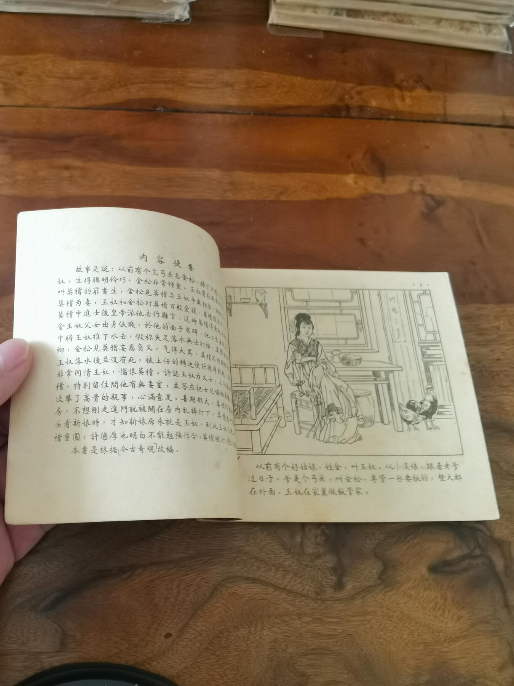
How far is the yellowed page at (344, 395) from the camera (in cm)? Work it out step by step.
Edge pixels: (233, 400), (477, 400)
Actual span ≈ 11.6 cm
Span in pixels = 477 - 233 = 244 px
Focal length ≈ 530 px
Depth = focal length × actual span / span in pixels = 530 × 11.6 / 244 = 25.2 cm
